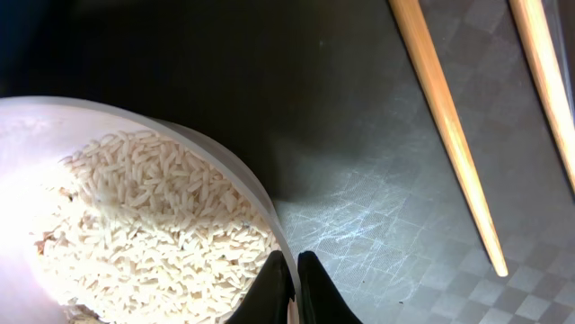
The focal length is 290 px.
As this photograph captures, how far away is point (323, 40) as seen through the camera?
0.330 ft

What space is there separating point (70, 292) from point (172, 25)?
0.12 m

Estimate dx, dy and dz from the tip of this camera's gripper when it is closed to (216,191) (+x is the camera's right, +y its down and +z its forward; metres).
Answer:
(-0.026, -0.023, 0.014)

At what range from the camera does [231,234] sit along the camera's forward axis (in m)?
0.11

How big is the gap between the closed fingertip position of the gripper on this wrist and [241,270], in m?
0.03

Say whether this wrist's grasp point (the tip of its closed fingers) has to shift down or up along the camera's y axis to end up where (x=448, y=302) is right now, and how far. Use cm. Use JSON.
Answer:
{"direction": "down", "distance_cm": 3.1}

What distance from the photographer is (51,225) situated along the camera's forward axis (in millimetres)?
115

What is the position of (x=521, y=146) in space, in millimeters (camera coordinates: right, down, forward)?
(90, -6, 112)

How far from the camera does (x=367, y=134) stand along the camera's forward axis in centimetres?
11.1

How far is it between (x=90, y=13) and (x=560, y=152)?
0.585ft

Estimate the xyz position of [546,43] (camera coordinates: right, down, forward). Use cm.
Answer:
(8.8, -4.1, 9.9)

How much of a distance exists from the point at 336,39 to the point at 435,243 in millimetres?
93

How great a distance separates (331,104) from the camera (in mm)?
107

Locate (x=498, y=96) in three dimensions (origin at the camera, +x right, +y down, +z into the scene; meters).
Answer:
(0.077, -0.024, 0.106)

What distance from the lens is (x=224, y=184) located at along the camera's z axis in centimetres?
10.8

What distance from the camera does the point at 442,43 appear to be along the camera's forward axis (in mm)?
101

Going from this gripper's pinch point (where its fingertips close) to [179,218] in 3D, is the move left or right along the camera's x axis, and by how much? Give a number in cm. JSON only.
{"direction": "left", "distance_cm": 4.2}

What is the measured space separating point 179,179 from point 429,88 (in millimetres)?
97

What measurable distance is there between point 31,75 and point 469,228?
17.9cm

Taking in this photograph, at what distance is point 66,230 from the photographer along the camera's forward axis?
11.5cm

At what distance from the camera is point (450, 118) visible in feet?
0.34

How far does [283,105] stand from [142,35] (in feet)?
0.18

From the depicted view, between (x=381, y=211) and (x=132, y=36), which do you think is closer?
(x=132, y=36)
